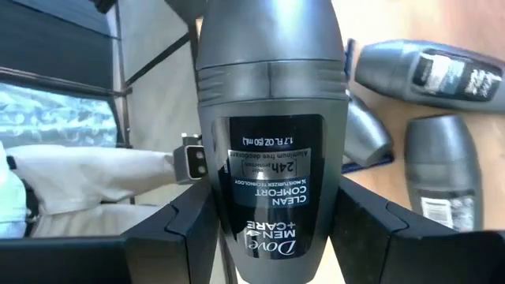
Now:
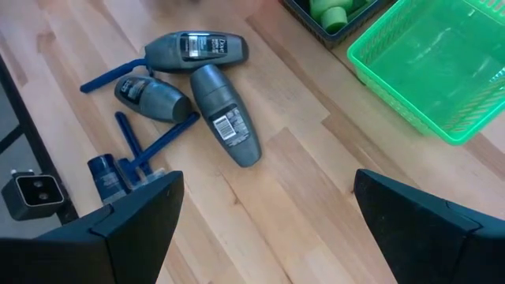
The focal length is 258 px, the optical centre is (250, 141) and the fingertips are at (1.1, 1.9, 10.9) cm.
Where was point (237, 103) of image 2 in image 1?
[475, 189]
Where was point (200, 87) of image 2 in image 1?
[423, 145]
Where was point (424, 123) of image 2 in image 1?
out of view
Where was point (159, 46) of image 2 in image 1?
[385, 58]
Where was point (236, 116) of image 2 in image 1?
[464, 207]
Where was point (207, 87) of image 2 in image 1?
[436, 154]
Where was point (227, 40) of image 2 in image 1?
[502, 79]
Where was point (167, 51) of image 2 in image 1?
[392, 69]
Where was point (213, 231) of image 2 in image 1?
out of view
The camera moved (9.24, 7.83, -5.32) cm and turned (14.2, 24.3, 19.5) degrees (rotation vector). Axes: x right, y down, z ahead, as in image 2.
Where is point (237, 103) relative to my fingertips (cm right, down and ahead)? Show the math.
Match in image 1: (475, 189)
Lens distortion: small
With the camera's turn undone = (475, 189) rotated by (-14.2, -24.3, -19.5) degrees = (345, 191)
Shift in x = 345 - 237 = 108 px
Pixels from centre = 345 - 250 = 95 px
Depth = (focal length * move right - pixels from centre * move ahead) / shift = (258 * 9.24 - 95 * (-5.32)) / 108 = (2383.92 - (-505.4)) / 108 = 2889.32 / 108 = 26.8 cm
Right of the camera = (x - centre x) * depth / focal length = (237 - 250) * 26.8 / 258 = -1.4 cm
Down from the camera = (y - centre y) * depth / focal length = (103 - 141) * 26.8 / 258 = -3.9 cm
From the fingertips = (right, down, depth) - fingertips = (-1.4, -3.9, 26.8) - (1.1, 1.9, 10.9) = (-2.5, -5.8, 15.9) cm
Is that point where the fingertips would close? no
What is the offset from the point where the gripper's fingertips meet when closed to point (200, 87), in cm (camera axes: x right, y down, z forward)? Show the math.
Match in image 1: (423, 145)
Lens distortion: small
With the camera's turn undone = (423, 145) rotated by (-14.2, -24.3, -19.5) degrees = (299, 171)
Shift in x = 299 - 200 = 99 px
Pixels from centre = 299 - 250 = 49 px
Depth = (focal length * move right - pixels from centre * move ahead) / shift = (258 * 9.24 - 49 * (-5.32)) / 99 = (2383.92 - (-260.68)) / 99 = 2644.6 / 99 = 26.7 cm
Right of the camera ≈ -5.3 cm
Down from the camera ≈ -5.5 cm
From the fingertips = (right, down, depth) - fingertips = (-5.3, -5.5, 26.7) - (1.1, 1.9, 10.9) = (-6.4, -7.4, 15.8) cm
Is that point where the fingertips would close? no
